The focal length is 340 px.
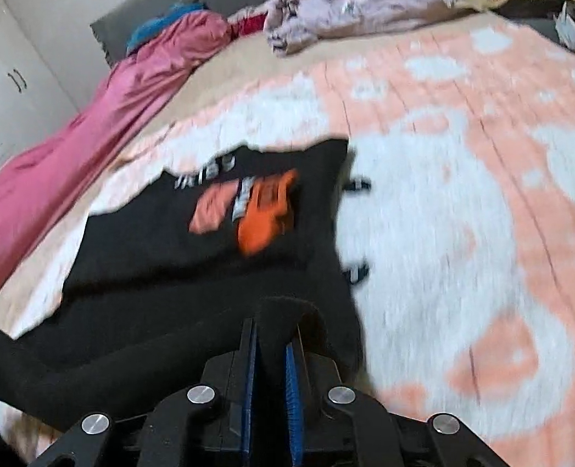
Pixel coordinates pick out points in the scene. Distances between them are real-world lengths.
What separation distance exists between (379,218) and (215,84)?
2.739ft

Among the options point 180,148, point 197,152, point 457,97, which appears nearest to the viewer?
point 457,97

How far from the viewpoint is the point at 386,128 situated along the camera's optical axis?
0.381 meters

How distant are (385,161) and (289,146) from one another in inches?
5.76

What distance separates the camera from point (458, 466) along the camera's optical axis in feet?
0.161

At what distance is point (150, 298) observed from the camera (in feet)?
1.020

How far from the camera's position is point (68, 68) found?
2.238m

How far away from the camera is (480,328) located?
176 millimetres

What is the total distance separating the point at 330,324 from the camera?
8.42 inches

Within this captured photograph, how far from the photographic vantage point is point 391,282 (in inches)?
8.79

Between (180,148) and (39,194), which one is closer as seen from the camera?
(180,148)

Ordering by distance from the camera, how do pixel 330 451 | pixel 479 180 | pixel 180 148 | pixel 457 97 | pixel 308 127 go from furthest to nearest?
pixel 180 148 > pixel 308 127 > pixel 457 97 > pixel 479 180 > pixel 330 451

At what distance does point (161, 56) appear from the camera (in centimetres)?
120.5

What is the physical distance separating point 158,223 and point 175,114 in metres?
0.606

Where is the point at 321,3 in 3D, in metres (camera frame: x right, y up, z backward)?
(0.118, 0.727, -0.889)

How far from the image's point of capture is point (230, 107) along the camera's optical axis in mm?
666

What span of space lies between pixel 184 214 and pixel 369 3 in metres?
0.939

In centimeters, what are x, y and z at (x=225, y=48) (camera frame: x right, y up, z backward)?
(-29.6, 93.4, -149.8)

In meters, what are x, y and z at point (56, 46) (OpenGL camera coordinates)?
(-1.937, 1.648, -2.069)

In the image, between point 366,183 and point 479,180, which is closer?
point 479,180

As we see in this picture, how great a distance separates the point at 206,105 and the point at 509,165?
71.9 cm

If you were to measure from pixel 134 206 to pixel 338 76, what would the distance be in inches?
16.35

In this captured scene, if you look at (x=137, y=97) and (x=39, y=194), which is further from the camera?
(x=137, y=97)
